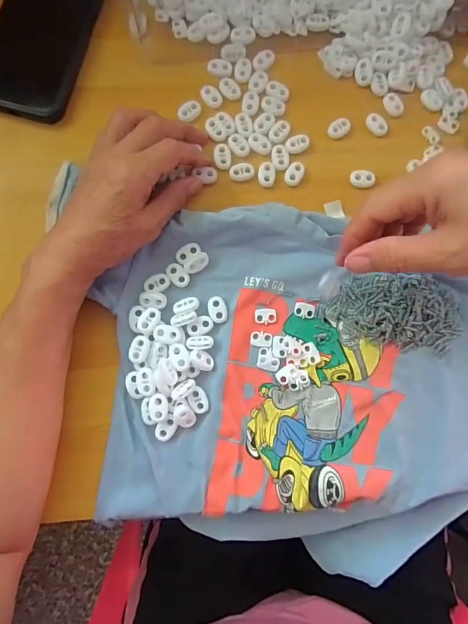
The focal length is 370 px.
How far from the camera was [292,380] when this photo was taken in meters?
0.312

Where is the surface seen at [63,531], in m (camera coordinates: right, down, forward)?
(-0.360, 0.462, 0.794)

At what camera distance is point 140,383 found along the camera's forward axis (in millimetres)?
301

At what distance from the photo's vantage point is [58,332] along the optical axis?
27.9 cm

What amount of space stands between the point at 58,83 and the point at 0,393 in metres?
0.265

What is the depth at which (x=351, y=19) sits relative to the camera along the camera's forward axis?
1.053ft

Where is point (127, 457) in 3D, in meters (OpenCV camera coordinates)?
(-0.086, 0.118, 0.305)

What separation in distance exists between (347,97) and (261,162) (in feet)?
0.346

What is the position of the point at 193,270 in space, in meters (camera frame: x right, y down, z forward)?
(-0.034, -0.036, 0.314)

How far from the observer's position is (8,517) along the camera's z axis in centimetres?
26.3

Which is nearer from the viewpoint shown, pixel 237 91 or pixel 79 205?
pixel 79 205

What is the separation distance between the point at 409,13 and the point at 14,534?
52.4cm

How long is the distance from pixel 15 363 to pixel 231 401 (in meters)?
0.166

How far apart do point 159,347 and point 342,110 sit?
27.2 centimetres

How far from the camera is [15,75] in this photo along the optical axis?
1.009 ft

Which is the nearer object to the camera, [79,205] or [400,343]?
[79,205]

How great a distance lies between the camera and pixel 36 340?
26.9 centimetres

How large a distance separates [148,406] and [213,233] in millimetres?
151

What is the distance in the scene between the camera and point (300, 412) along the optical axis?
1.040 ft

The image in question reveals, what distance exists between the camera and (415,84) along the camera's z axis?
34.2cm
